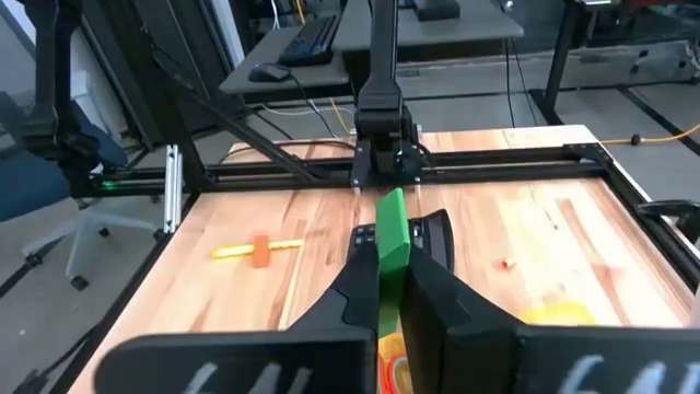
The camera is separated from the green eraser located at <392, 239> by ninety-two millimetres.
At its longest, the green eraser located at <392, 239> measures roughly thirty-nine millimetres.
